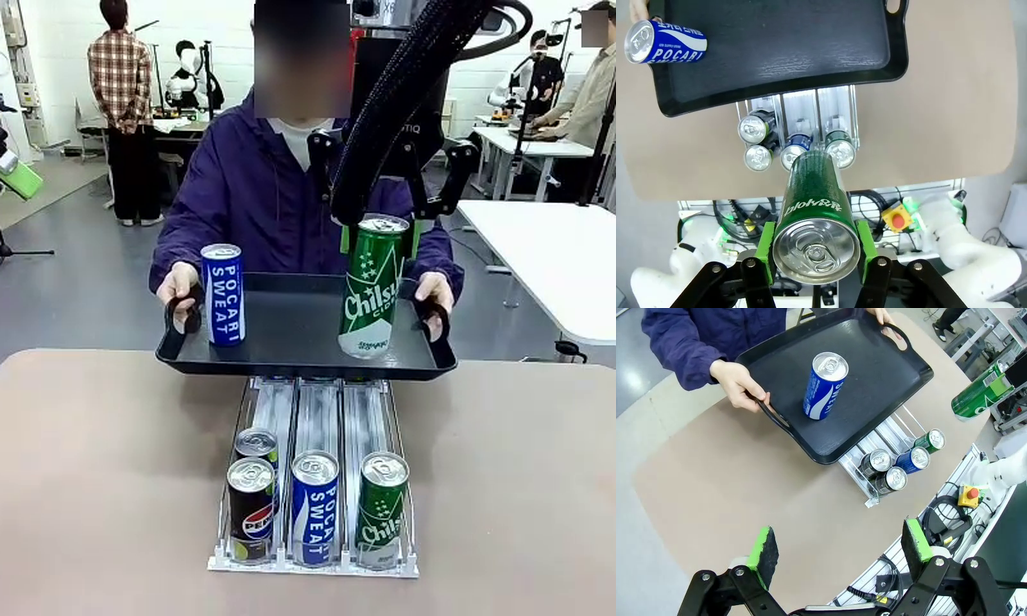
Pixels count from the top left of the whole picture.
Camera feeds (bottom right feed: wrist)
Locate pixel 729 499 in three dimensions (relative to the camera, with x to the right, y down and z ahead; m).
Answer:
(-0.223, 0.085, 0.533)

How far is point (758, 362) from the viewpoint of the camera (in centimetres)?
49.9

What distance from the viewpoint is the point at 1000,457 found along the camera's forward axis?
1.811 metres

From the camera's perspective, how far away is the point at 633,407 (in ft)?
4.470

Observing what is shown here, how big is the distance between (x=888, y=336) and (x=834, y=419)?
0.331 metres

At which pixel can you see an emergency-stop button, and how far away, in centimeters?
(971,495), 71.7 centimeters

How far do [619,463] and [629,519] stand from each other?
423mm

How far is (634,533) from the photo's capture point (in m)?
1.165

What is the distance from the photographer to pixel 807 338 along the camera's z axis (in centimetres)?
54.3

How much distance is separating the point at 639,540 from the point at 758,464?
1.323 metres

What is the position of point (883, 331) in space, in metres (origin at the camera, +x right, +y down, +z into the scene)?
(0.179, -0.385, 0.584)

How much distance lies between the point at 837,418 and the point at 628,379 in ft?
6.671

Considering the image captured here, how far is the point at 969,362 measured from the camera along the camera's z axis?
189.5 cm

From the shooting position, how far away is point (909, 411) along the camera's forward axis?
685 mm

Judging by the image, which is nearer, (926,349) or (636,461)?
(926,349)

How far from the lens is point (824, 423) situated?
1.631 ft

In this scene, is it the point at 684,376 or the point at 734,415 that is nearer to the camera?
the point at 684,376

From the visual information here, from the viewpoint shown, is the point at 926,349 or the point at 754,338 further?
the point at 926,349
